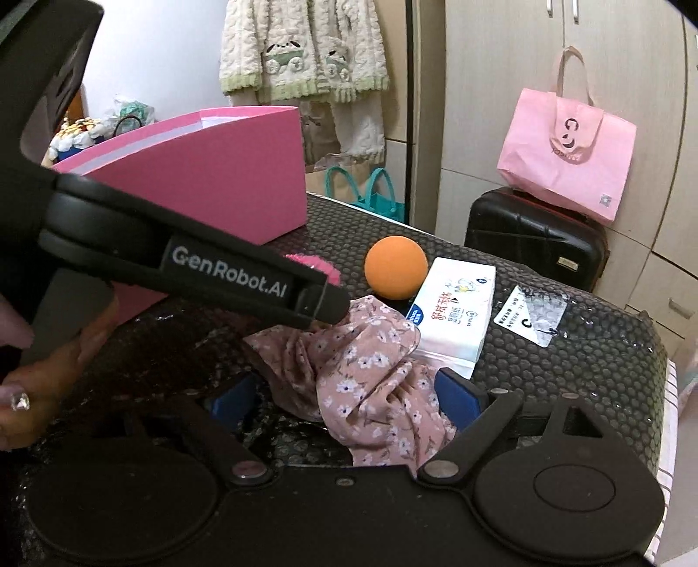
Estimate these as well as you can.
A string stretched from the orange sponge egg at pixel (396, 267) to the small card at pixel (532, 316) would measure 9 cm.
Of the open pink box at pixel (209, 174) and the white tissue pack at pixel (453, 314), the one sitting further away is the open pink box.
The fleece garment at pixel (301, 48) sits 74 cm from the camera.
